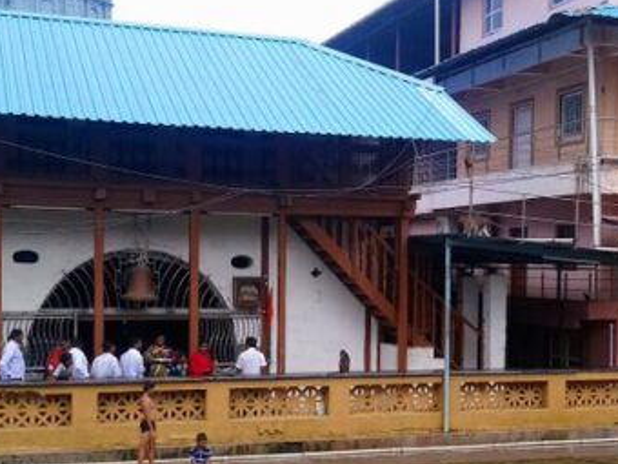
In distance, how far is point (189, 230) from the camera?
803 inches

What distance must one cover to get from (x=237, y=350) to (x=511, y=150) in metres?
10.6

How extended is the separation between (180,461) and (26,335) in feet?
13.5

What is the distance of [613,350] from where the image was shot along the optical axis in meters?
23.6

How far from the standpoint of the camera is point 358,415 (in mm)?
19077

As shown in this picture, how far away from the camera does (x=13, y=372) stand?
18.8m

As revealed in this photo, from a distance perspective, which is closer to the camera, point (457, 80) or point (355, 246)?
point (355, 246)

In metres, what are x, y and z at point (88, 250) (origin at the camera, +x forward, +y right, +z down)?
(20.61, -3.84, 0.33)

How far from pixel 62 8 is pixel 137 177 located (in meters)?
64.0

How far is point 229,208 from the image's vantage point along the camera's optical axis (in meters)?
20.7

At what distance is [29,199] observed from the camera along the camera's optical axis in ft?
64.6

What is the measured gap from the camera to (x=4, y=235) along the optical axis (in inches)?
791

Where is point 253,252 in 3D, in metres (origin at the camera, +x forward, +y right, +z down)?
(21.37, -1.00, 0.38)

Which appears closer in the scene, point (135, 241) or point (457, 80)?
point (135, 241)

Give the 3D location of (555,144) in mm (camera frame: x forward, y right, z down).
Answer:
(26216, 5591, -1970)

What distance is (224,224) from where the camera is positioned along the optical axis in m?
21.2

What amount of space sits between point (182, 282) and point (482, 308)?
19.4 ft

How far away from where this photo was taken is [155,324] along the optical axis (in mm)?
21563

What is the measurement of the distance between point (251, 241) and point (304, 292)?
1.37m

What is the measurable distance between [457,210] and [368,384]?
35.7ft
